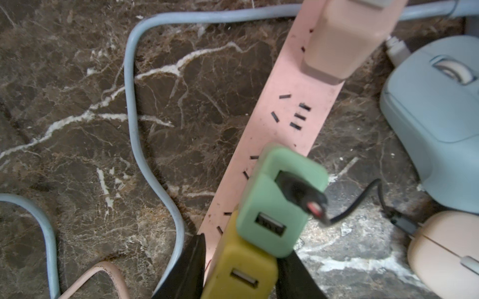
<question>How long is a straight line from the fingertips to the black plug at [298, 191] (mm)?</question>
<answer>58mm.</answer>
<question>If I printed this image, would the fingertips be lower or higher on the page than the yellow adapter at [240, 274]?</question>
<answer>Higher.</answer>
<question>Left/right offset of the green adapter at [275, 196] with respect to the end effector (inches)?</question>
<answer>Right: 0.6in.</answer>
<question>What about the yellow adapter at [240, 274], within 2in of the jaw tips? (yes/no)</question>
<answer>Yes.</answer>
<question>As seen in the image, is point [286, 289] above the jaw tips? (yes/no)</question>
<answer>No.</answer>
